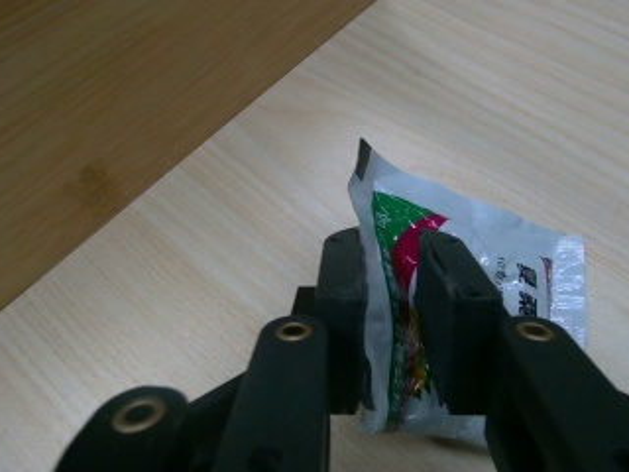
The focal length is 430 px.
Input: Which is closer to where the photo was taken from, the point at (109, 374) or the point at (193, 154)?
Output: The point at (109, 374).
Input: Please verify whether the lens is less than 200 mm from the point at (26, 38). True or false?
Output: True.
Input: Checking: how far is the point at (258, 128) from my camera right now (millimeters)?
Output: 159 mm.
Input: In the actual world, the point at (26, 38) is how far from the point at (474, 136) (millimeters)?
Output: 132 mm.
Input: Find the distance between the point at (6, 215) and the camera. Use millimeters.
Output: 118 mm.
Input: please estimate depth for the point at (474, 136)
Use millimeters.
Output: 152 mm.
